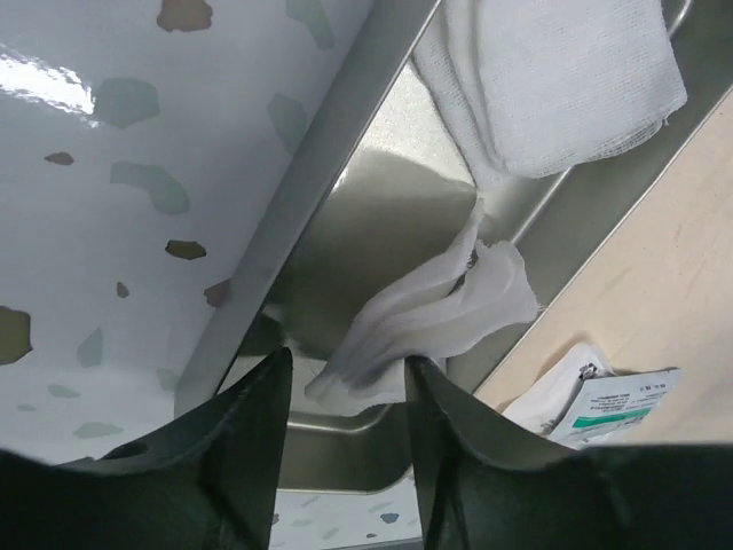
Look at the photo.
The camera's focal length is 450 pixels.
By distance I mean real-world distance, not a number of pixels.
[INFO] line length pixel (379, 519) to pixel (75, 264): 8.4 inches.
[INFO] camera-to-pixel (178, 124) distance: 4.1 inches.
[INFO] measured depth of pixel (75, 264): 4.5 inches.
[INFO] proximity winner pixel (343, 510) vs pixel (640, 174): Pixel (640, 174).
